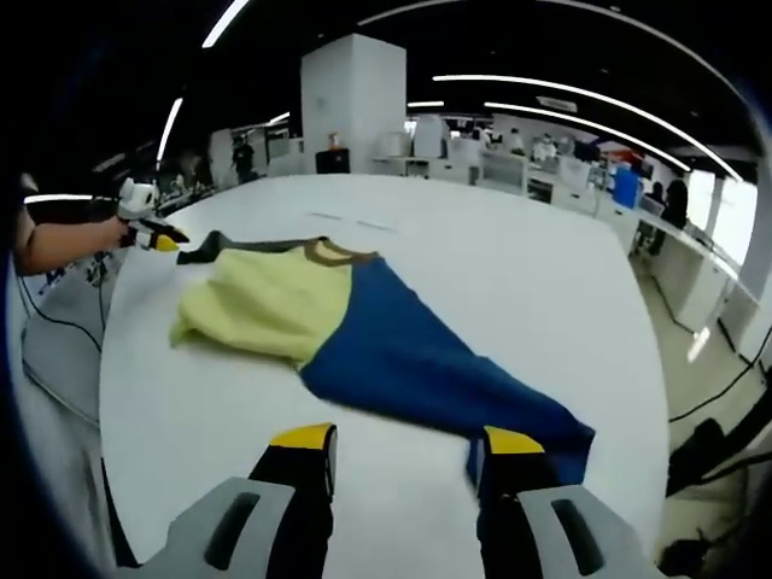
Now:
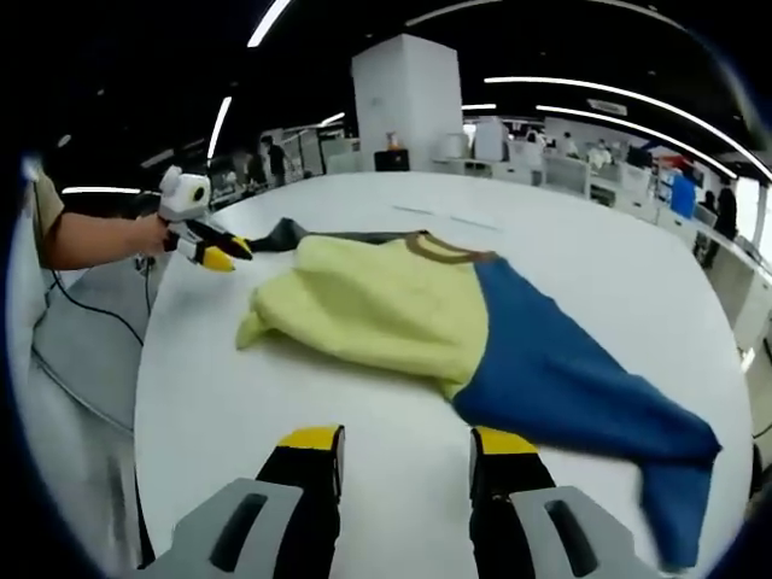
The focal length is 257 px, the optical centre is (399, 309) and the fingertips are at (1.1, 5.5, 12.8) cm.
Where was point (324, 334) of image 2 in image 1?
[224, 330]
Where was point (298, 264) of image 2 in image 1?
[212, 277]
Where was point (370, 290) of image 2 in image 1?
[259, 294]
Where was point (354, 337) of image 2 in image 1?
[242, 331]
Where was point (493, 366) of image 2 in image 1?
[338, 349]
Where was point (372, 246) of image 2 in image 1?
[275, 255]
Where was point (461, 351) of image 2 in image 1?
[311, 337]
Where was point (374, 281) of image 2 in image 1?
[264, 287]
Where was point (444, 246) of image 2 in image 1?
[336, 250]
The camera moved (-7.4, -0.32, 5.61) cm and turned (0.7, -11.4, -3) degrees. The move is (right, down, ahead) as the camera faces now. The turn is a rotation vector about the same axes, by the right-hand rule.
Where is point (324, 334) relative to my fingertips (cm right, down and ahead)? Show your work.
Same point in image 1: (224, 330)
Lens distortion: too large to triangulate
Depth by eye ≈ 18.3 cm
Right of the camera ≈ -5.5 cm
Down from the camera ≈ 1.9 cm
From the fingertips = (right, down, depth) - fingertips = (-5.5, 1.9, 18.3) - (1.1, 5.5, 12.8) = (-6.6, -3.6, 5.5) cm
Between the fingers? no
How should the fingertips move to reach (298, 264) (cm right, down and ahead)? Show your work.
Same point in image 1: (212, 277)
Lens distortion: too large to triangulate
Depth by eye ≈ 23.3 cm
Right of the camera ≈ -9.8 cm
Down from the camera ≈ -4.3 cm
From the fingertips = (right, down, depth) - fingertips = (-9.8, -4.3, 23.3) - (1.1, 5.5, 12.8) = (-10.9, -9.8, 10.5) cm
Between the fingers? no
